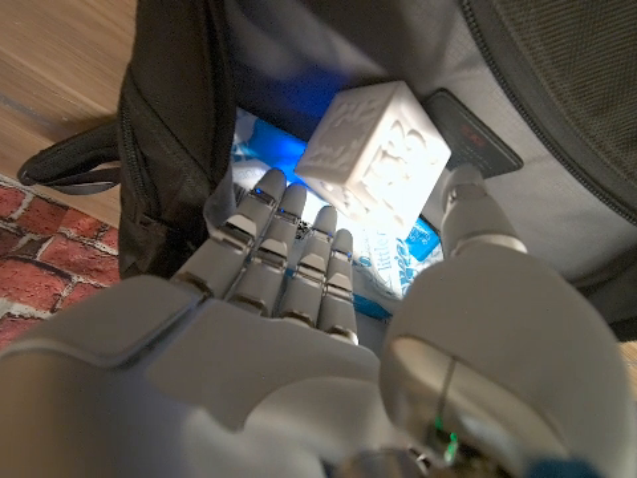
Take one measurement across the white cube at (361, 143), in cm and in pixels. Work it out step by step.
True span ≈ 6.6 cm
Edges: (322, 121), (434, 186)
Span in the image = √((434 - 322)² + (186 - 121)²) = 129 px
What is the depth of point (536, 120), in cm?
10.9
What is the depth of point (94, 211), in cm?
54.4
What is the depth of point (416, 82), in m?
0.134
